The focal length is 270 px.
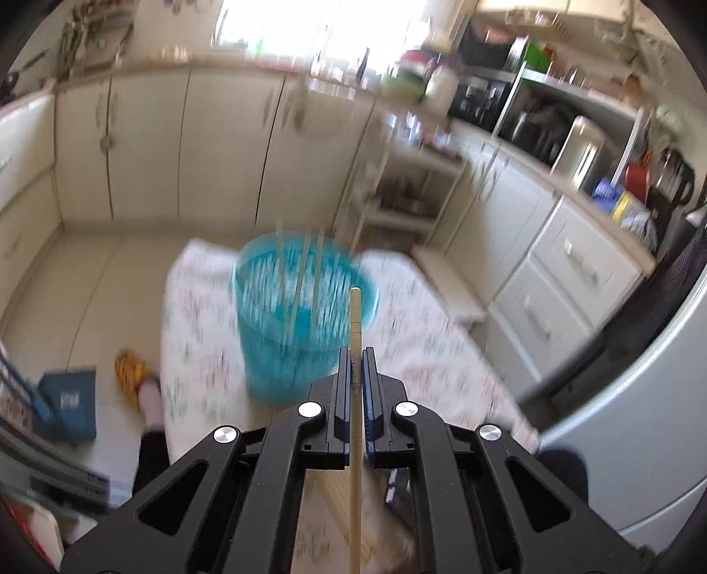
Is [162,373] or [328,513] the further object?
[162,373]

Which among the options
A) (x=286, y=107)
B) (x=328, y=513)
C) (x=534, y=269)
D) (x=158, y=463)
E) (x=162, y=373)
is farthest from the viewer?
(x=286, y=107)

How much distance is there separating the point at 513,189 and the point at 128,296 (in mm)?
1405

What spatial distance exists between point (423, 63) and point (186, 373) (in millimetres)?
1449

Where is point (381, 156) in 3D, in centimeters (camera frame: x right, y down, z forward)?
(10.4, -46.4, 89.1)

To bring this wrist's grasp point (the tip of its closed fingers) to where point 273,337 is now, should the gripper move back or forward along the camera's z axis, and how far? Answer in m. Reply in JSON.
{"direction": "forward", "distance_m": 0.071}

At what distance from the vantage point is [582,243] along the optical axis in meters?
0.541

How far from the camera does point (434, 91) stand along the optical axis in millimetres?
973

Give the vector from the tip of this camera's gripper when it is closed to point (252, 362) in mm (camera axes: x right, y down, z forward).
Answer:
(-100, 42, 123)

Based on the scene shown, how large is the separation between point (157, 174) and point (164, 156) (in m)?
0.089

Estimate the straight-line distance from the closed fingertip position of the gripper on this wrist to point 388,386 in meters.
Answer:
0.041

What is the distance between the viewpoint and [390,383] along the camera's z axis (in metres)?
0.094

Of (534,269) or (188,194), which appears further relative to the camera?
(188,194)

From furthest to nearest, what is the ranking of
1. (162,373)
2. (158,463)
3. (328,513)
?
(158,463) > (162,373) > (328,513)

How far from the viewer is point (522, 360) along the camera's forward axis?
717mm

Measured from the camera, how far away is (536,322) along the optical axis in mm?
689

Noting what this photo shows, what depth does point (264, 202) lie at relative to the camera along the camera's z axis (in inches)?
43.49

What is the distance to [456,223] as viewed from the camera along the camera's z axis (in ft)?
3.390

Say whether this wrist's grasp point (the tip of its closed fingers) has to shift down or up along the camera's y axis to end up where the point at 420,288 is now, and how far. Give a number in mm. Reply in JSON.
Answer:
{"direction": "up", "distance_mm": 30}

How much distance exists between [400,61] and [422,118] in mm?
405

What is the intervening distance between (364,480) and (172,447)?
214mm

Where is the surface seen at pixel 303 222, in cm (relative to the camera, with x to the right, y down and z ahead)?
(-22.4, -29.8, 122.9)

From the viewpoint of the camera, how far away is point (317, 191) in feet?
3.716

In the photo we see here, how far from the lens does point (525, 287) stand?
0.738 metres

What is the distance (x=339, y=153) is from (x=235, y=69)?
560 mm

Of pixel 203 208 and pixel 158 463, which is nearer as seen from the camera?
pixel 158 463

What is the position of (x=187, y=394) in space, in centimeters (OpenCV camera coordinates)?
(-19.0, 12.4, 25.5)
